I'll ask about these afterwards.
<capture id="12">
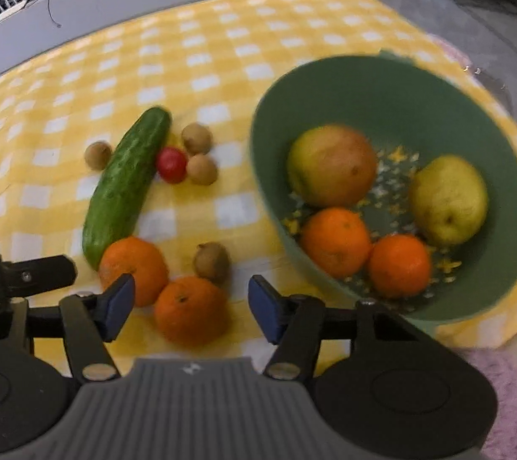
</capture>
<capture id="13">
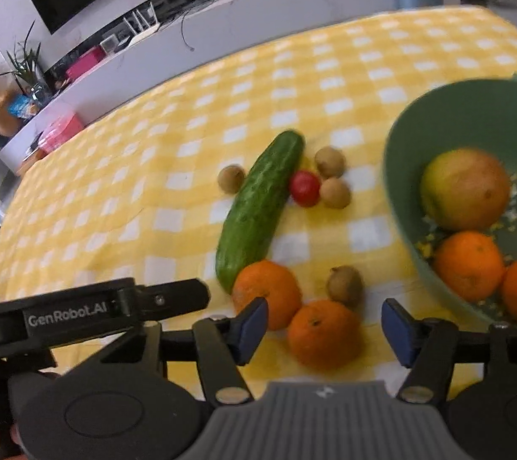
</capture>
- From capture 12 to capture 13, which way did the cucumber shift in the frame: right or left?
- right
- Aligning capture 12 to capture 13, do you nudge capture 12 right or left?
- right
